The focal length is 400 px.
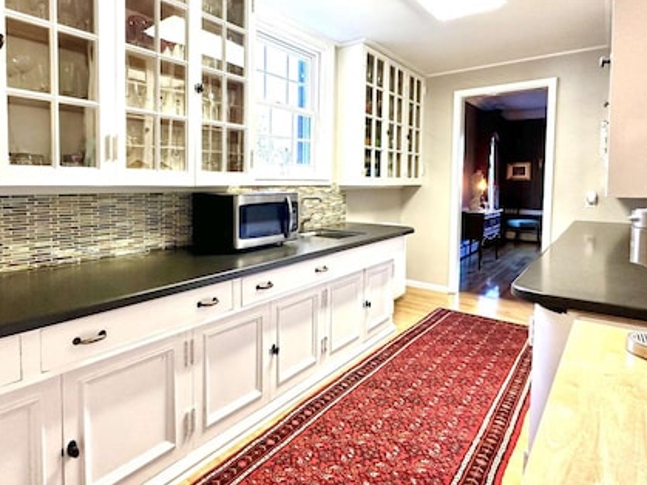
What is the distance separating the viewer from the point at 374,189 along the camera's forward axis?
422 centimetres

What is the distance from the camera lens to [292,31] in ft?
9.10

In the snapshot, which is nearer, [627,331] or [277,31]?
[627,331]

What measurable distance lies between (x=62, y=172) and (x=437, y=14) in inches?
91.3

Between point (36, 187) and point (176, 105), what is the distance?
683 mm

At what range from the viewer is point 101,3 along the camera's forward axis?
4.43 feet

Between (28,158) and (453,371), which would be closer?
(28,158)

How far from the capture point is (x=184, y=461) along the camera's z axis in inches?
64.5

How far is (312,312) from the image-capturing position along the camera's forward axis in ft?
7.62

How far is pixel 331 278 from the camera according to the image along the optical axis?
2407mm

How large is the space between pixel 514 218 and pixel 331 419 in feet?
25.2

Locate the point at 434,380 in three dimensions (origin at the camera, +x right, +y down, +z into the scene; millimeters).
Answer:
(623, 788, 2559)

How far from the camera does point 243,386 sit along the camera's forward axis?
188 cm

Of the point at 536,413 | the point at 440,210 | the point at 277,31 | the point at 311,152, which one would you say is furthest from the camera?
the point at 440,210

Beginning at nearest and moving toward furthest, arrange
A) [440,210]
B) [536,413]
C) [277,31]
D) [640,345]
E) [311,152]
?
[640,345] → [536,413] → [277,31] → [311,152] → [440,210]

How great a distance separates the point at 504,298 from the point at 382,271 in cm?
191

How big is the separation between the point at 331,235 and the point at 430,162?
200 cm

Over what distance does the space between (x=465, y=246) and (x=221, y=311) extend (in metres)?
5.54

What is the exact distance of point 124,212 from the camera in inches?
72.4

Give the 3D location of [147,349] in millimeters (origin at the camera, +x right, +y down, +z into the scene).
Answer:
(-633, 376, 1410)

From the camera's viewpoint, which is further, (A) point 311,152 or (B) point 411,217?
(B) point 411,217

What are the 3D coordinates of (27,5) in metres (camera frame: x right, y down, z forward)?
(-1.03, -0.82, 1.20)

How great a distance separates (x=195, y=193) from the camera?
2.09 meters
